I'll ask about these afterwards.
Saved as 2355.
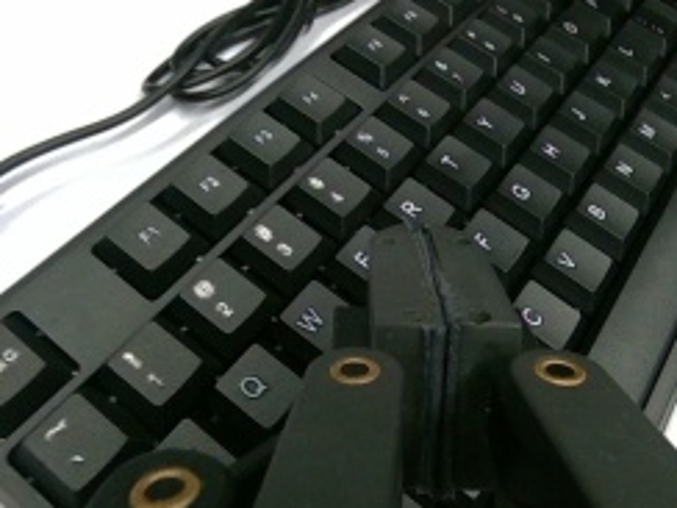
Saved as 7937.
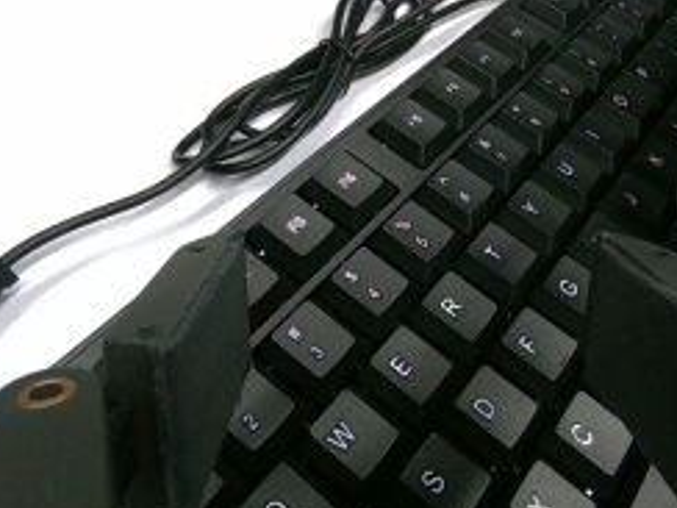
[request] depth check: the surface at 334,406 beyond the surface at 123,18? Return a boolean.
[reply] False
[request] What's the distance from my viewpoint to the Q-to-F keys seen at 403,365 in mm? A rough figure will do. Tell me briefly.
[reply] That's 128 millimeters.
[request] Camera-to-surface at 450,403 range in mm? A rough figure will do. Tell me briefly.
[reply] Looks like 127 millimeters.
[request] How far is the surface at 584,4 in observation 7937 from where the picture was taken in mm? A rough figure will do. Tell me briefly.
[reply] Around 207 millimeters.
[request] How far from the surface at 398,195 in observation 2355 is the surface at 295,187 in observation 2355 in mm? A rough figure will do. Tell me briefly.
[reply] Estimated: 25 millimeters.
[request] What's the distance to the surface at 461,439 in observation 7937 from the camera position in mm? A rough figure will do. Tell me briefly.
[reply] Approximately 124 millimeters.
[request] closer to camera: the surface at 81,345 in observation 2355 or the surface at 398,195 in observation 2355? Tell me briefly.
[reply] The surface at 81,345 in observation 2355 is the nearer one.
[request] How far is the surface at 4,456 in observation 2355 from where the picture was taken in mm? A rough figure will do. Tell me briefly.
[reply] 112 millimeters, roughly.
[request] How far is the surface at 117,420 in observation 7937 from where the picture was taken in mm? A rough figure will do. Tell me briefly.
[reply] It's roughly 65 millimeters from the lens.
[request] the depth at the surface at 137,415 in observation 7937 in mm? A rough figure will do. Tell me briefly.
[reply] 68 millimeters from the camera.
